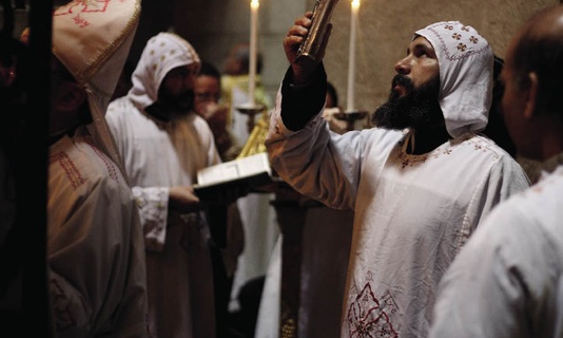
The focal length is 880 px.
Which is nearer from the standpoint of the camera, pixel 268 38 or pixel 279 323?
pixel 279 323

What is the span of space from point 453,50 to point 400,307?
38.2 inches

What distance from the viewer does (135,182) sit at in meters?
4.93

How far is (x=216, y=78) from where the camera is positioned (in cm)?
735

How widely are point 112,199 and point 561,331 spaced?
1.45 meters

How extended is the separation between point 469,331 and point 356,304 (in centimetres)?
142

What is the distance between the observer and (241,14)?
9697mm

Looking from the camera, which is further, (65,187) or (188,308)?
(188,308)

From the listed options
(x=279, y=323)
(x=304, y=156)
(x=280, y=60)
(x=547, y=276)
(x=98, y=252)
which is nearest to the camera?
(x=547, y=276)

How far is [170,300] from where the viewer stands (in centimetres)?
480

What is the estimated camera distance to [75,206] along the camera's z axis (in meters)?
2.64

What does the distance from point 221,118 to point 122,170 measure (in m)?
3.33

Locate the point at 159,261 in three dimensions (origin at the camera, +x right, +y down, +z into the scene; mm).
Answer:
(-660, 500, 4762)

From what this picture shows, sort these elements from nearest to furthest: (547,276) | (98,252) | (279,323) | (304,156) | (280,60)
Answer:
1. (547,276)
2. (98,252)
3. (304,156)
4. (279,323)
5. (280,60)

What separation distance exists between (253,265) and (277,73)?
258 centimetres

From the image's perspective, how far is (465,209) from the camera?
3.05 meters

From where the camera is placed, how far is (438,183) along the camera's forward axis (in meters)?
3.12

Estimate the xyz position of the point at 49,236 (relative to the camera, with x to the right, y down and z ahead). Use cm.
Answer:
(-69, 20, 259)

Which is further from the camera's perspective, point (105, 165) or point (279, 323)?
point (279, 323)

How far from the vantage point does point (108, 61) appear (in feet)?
9.47

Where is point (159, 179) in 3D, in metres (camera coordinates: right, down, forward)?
(-0.69, 0.06, 4.96)

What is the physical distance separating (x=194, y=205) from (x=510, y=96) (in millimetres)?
2838

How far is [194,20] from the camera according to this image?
388 inches
